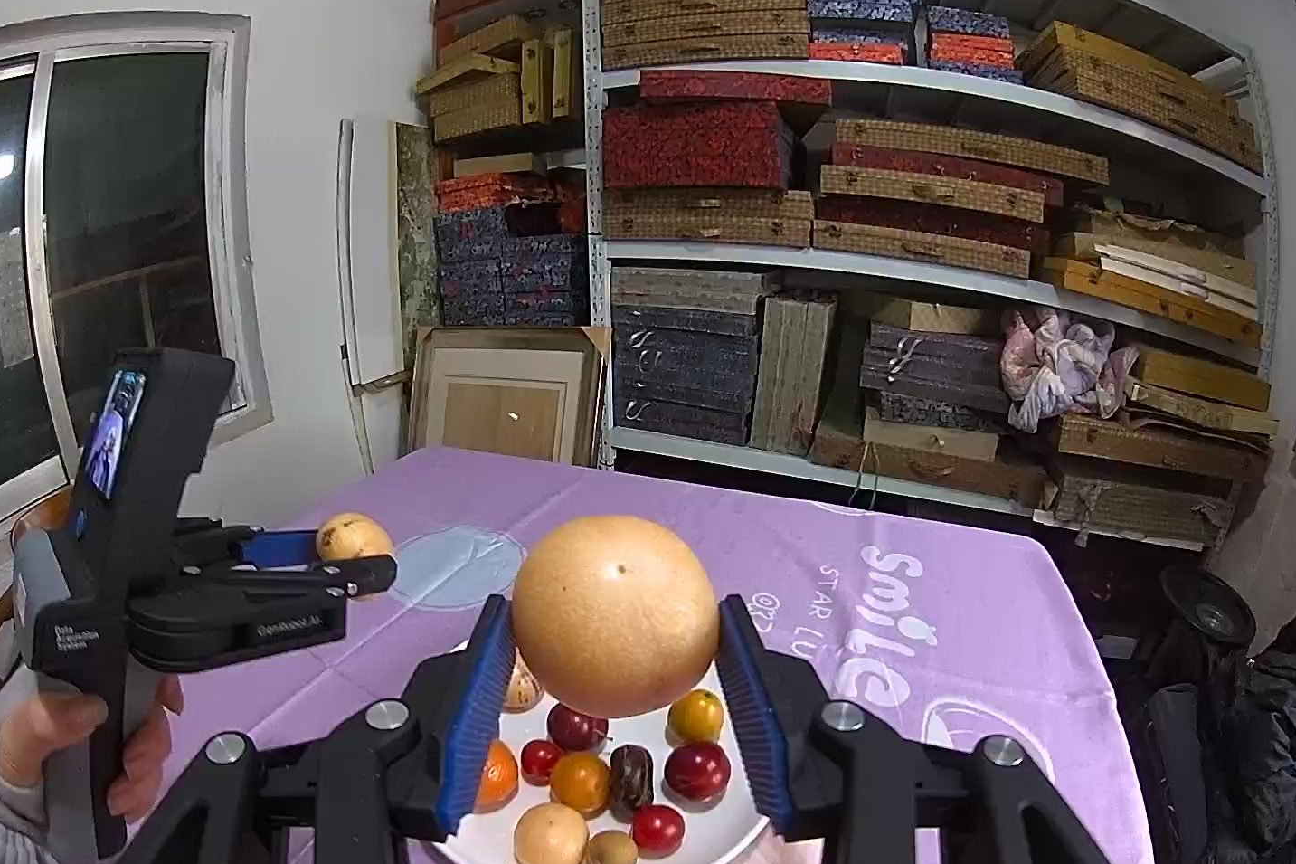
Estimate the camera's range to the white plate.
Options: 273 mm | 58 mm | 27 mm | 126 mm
273 mm
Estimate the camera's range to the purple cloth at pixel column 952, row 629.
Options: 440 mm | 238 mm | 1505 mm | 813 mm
440 mm
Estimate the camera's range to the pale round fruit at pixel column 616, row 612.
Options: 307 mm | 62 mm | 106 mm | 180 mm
106 mm
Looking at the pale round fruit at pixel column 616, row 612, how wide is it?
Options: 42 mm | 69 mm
42 mm
